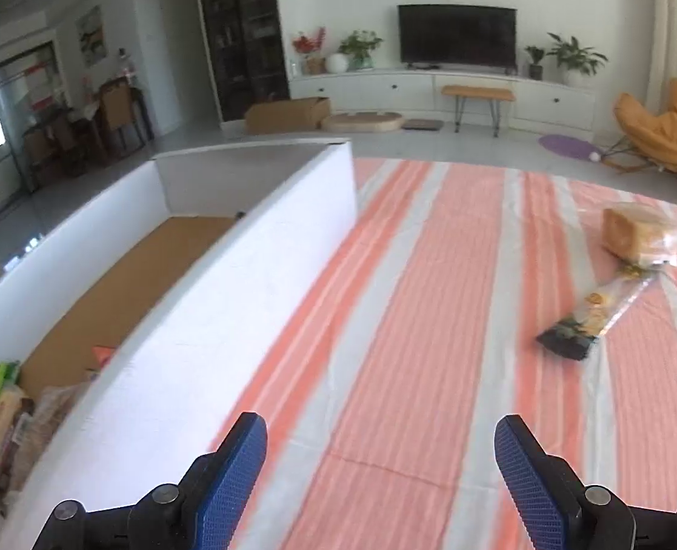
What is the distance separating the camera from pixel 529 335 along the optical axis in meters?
0.248

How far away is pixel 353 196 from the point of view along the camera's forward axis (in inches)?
15.52

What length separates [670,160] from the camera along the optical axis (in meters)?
1.225

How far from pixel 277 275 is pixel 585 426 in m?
0.238

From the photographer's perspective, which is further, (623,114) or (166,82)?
(166,82)

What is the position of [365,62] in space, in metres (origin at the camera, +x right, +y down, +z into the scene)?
(0.168, -1.698, 2.623)

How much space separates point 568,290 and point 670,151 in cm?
177.2

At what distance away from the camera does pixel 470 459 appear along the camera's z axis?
18.1cm

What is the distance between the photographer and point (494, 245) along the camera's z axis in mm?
344

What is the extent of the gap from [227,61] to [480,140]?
233.4 centimetres

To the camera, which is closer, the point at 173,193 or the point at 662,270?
the point at 662,270

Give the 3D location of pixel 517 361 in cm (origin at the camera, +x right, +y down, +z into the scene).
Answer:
(12.2, 5.8, 23.0)

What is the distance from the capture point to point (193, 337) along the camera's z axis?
19.6cm

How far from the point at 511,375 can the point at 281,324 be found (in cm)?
17.5

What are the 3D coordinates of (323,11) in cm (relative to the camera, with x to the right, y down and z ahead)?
(-17.8, -217.2, 251.9)

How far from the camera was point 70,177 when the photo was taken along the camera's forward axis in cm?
347.3

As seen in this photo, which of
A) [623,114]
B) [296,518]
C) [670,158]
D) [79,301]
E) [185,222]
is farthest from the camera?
[623,114]

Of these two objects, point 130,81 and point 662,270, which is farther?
point 130,81

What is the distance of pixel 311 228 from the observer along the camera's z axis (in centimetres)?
31.7

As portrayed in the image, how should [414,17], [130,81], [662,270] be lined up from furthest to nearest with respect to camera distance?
1. [130,81]
2. [414,17]
3. [662,270]

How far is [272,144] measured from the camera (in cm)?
40.2

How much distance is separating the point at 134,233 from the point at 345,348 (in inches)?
13.95

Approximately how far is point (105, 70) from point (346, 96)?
318.2cm
